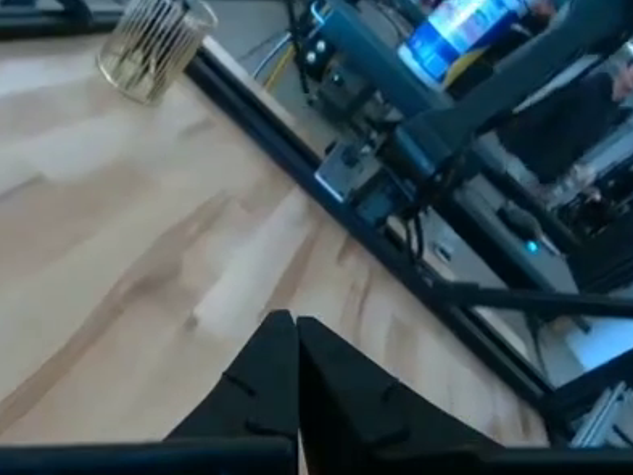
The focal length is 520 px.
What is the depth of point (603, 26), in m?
0.540
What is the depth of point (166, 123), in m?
0.533
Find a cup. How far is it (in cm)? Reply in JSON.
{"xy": [157, 41], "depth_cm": 49.6}
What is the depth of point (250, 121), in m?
0.650
